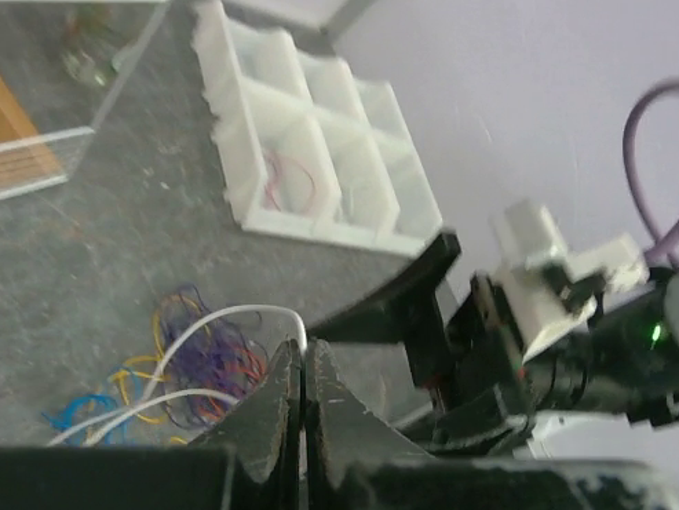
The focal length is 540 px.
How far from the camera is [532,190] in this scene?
0.895m

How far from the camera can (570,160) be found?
0.854 metres

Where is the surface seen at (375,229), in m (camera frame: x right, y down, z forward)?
(0.051, -0.036, 0.785)

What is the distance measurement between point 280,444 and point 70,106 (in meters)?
0.598

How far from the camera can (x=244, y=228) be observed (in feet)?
2.071

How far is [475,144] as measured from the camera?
0.949 metres

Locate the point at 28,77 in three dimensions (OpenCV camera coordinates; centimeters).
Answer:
(-32.5, -18.5, 55.3)

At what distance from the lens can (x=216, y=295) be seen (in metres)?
0.589

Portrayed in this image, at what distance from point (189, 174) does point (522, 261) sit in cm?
47.7

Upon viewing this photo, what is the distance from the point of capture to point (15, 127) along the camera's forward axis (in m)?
0.501

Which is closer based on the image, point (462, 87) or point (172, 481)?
point (172, 481)

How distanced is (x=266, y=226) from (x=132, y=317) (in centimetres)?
20.2

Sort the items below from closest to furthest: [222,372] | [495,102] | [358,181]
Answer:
[222,372] < [358,181] < [495,102]

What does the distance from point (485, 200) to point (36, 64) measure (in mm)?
693

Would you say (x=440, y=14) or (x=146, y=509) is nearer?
(x=146, y=509)

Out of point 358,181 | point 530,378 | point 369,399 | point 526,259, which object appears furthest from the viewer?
point 358,181

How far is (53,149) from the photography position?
18.60 inches

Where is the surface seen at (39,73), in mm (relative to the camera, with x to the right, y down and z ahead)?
(-319, -193, 565)

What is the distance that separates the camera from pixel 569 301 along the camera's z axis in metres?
0.267

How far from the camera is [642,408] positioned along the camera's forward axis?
353 mm

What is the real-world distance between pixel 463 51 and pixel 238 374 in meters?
0.692

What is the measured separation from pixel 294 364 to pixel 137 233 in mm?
480
